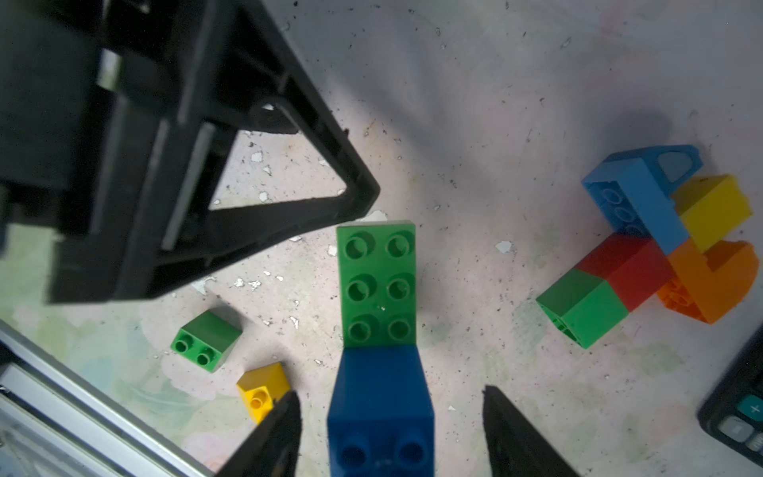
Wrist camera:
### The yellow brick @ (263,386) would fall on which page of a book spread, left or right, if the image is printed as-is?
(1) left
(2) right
1

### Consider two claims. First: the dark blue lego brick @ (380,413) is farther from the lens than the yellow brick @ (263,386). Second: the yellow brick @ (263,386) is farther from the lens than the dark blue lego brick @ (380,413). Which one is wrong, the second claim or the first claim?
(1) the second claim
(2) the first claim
2

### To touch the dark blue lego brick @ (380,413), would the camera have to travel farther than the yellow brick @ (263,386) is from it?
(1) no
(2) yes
1

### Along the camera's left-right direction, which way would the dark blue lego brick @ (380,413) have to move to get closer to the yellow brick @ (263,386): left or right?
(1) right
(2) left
2

